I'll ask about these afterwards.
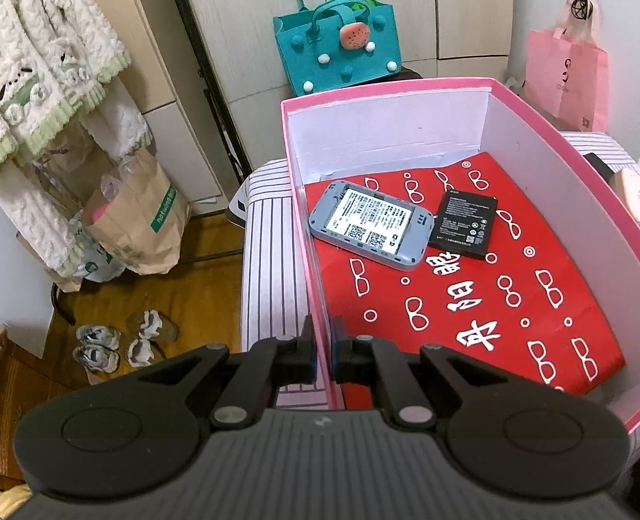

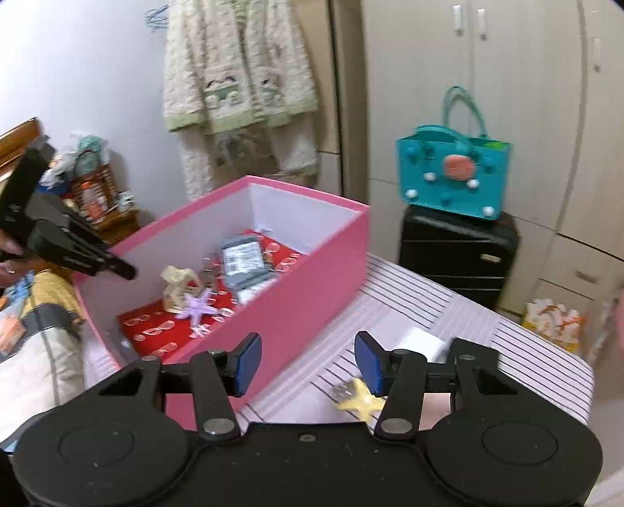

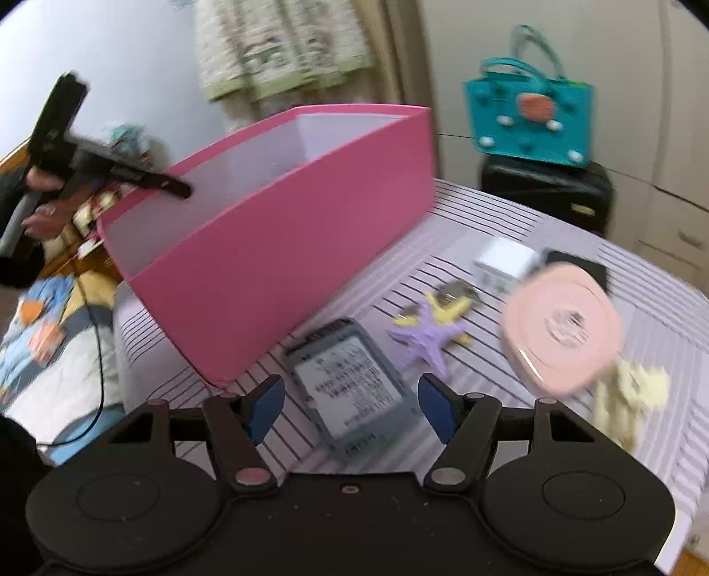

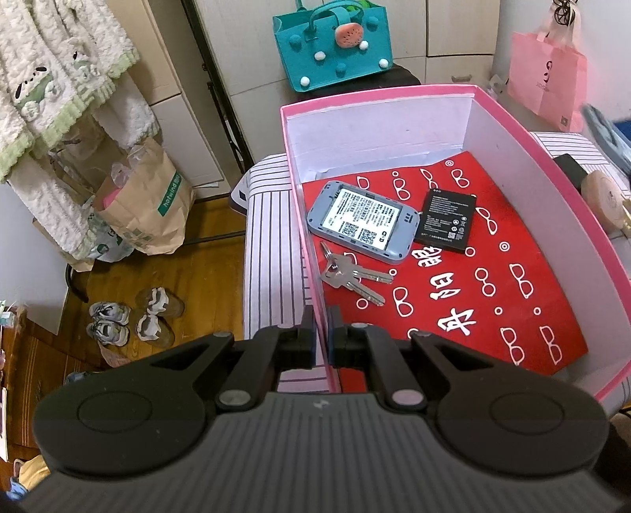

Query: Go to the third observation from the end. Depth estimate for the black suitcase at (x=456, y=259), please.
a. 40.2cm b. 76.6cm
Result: b
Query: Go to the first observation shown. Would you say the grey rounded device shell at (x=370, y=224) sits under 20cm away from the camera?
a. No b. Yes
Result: a
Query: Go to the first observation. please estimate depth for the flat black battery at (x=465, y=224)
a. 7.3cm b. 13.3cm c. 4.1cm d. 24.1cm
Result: d
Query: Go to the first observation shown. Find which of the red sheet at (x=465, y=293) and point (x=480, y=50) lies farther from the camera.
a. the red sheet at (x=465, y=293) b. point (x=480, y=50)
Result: b
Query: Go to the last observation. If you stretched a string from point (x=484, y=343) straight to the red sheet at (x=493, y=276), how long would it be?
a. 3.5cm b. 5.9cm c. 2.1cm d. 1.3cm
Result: b
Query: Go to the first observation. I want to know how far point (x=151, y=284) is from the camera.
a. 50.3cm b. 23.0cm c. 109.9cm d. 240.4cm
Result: c
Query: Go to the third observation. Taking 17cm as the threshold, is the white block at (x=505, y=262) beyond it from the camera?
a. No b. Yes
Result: b
